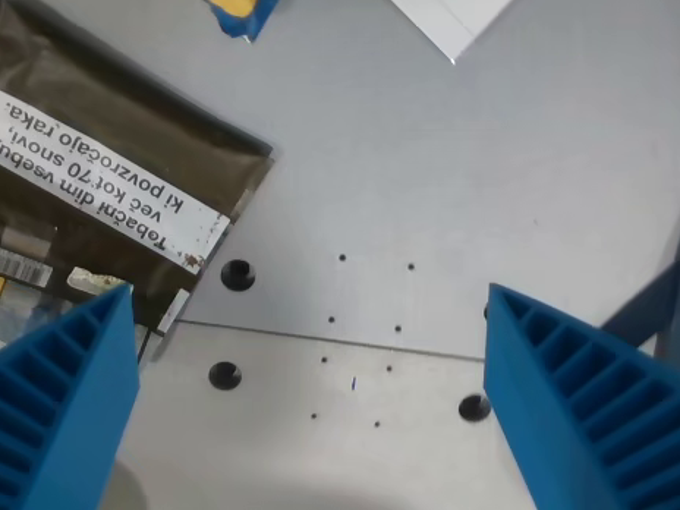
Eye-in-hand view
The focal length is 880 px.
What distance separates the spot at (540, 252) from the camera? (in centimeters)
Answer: 46.0 centimeters
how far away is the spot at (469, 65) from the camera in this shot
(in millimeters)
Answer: 424 millimeters
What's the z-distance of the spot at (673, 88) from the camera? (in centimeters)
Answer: 43.0 centimeters
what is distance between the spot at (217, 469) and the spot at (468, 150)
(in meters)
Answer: 0.230 meters
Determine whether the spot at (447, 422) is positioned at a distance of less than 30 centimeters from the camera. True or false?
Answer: false
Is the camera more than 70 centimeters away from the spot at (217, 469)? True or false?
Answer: false
